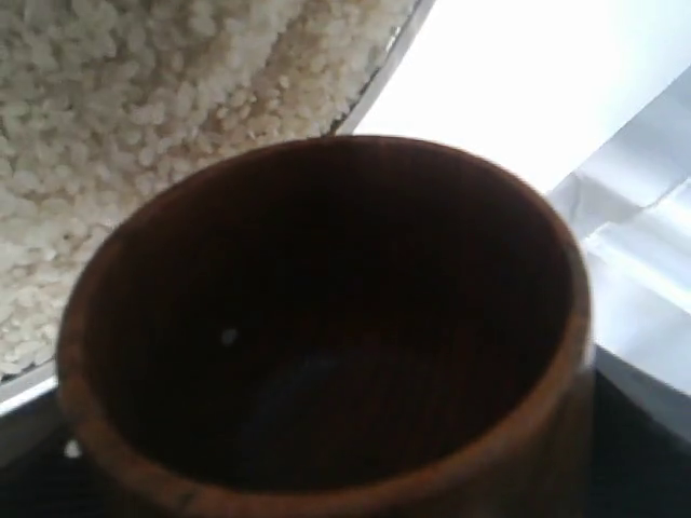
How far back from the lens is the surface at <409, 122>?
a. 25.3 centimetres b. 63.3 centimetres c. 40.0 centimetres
a

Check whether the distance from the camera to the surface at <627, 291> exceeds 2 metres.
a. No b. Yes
a

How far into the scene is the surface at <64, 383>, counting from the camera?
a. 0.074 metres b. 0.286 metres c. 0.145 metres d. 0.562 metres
a

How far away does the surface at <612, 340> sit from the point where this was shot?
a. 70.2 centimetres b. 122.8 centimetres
a

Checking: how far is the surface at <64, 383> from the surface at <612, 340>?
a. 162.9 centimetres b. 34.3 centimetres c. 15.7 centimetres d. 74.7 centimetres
d

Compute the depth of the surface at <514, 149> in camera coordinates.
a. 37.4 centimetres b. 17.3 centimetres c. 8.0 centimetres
a

